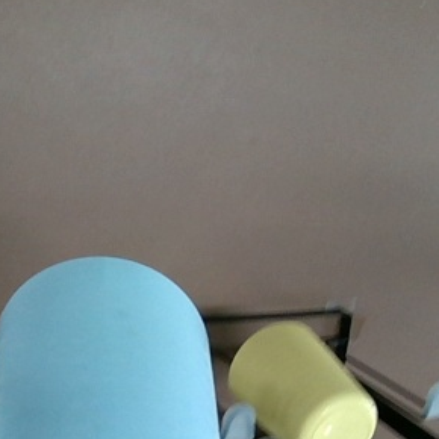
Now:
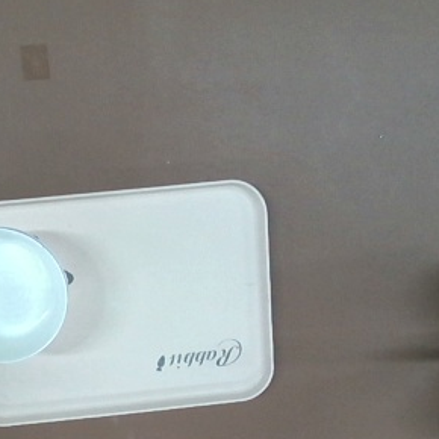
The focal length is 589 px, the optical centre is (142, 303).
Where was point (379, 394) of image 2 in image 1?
out of view
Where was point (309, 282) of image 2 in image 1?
out of view
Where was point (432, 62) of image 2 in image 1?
[17, 66]
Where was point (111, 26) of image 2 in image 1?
out of view
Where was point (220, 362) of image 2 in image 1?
out of view
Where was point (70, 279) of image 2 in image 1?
out of view
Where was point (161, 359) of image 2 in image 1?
out of view
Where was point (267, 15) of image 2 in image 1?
out of view
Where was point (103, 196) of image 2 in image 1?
out of view
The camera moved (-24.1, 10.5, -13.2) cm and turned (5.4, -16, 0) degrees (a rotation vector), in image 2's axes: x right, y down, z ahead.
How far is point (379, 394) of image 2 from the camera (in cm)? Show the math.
In image 1: out of view, so can't triangulate
Estimated depth ~ 61.3 cm
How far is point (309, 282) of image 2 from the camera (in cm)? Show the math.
In image 1: out of view, so can't triangulate
Estimated depth ~ 58.3 cm
